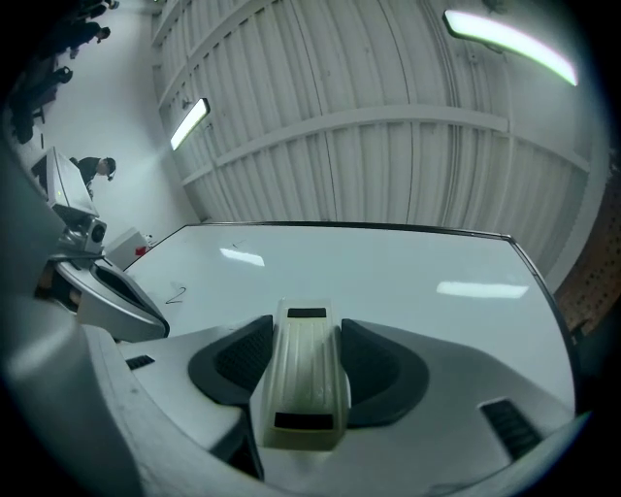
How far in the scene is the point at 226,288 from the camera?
0.640 ft

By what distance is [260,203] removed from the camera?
1.821 metres

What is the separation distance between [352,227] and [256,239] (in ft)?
0.659

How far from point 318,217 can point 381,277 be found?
1.454 m

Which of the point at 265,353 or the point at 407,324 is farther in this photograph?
the point at 407,324

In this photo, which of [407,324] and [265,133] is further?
[265,133]

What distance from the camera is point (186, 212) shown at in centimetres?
230.1

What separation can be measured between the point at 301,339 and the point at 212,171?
2.511m

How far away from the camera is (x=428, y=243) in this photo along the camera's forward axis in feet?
0.603

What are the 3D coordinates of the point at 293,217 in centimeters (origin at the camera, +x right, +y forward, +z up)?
(-20.0, 173.0, 35.0)

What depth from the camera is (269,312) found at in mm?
152

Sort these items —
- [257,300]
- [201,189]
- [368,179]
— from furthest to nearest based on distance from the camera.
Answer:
[201,189] > [368,179] > [257,300]

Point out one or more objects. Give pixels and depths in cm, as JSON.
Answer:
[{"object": "eraser", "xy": [306, 374], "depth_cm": 7.7}]

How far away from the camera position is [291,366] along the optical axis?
0.081 m

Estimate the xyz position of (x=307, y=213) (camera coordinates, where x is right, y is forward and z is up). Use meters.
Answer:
(-0.034, 1.608, 0.380)

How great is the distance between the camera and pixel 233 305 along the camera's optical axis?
16.7 cm

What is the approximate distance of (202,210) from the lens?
8.241ft

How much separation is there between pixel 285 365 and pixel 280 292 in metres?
0.096
